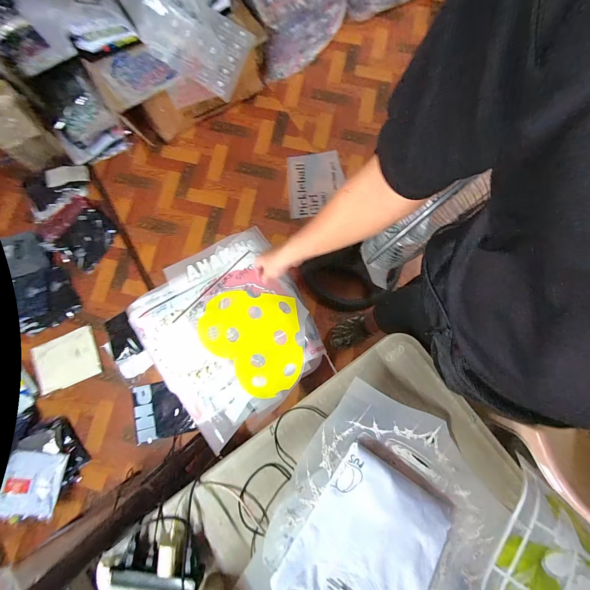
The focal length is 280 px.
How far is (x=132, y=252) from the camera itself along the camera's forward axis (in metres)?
1.484

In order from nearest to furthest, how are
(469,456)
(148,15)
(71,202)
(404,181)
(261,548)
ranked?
(404,181) → (261,548) → (469,456) → (148,15) → (71,202)

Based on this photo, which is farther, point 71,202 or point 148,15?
point 71,202

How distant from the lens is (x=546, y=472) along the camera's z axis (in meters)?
0.890

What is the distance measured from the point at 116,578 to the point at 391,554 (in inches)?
17.76

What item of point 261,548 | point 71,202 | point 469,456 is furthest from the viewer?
point 71,202

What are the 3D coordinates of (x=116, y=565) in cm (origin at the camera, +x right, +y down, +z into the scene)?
(-31.1, 47.2, 49.1)

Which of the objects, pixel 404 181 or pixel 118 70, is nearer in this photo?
pixel 404 181

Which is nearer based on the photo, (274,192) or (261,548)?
(261,548)

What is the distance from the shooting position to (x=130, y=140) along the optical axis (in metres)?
1.591

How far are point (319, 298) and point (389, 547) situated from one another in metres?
1.035

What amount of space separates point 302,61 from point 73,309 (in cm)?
189.2

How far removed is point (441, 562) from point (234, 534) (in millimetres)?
369

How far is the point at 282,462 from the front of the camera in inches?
20.83

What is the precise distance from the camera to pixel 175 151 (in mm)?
1621

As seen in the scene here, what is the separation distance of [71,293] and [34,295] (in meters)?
0.171

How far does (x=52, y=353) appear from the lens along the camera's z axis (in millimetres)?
1374

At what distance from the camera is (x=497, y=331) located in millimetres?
331

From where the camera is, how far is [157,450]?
4.142 ft

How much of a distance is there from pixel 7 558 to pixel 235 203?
1917mm

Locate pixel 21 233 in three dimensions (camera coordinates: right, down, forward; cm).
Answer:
(-144.9, -32.8, 148.9)

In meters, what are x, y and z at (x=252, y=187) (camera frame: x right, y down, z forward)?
(-0.228, -0.578, 1.516)

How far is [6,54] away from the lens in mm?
1318
